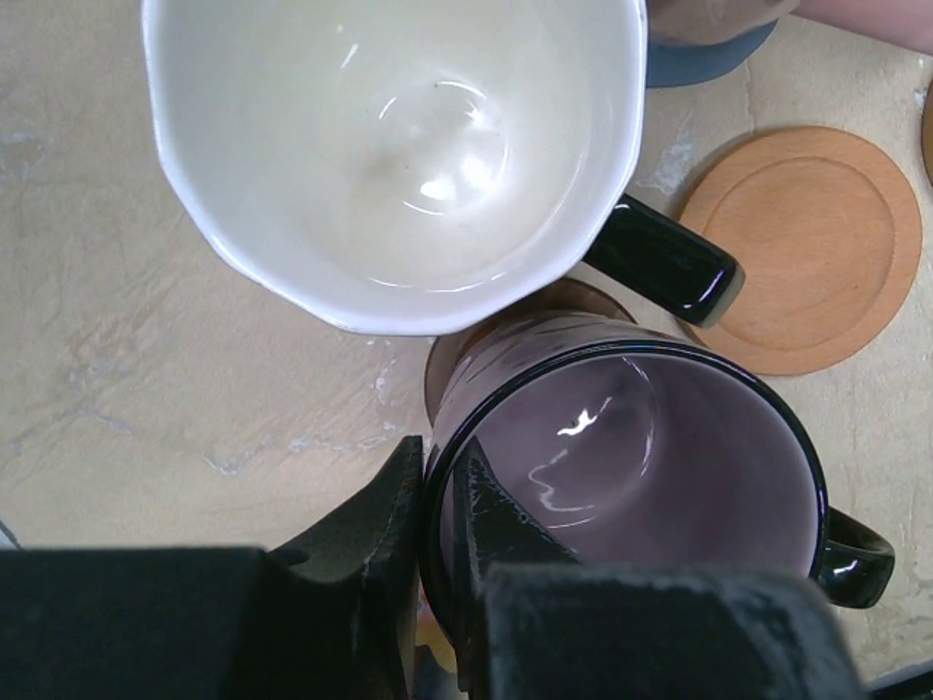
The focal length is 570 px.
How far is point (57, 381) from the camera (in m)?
0.24
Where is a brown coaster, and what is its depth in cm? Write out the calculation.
Position in the image: (811, 204)
Edge pixels: (796, 129), (809, 371)
Size in pixels = √((809 − 796)² + (371 − 129)²) = 242 px
True size ≈ 8.8 cm
Depth = focal length × true size / size in pixels = 570 × 8.8 / 242 = 20.7 cm
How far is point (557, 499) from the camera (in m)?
0.21
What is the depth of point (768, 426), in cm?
13.3
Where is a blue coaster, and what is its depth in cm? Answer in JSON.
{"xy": [675, 66], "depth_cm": 19.4}
